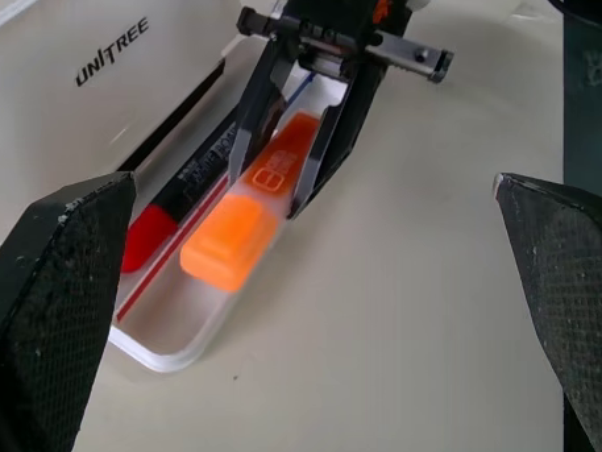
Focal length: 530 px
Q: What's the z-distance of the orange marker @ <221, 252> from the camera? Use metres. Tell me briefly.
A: The range from the camera to the orange marker @ <221, 252> is 0.194 m.
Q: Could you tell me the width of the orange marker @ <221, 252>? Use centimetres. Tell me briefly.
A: To grasp the orange marker @ <221, 252>, the gripper must open about 2.5 cm.
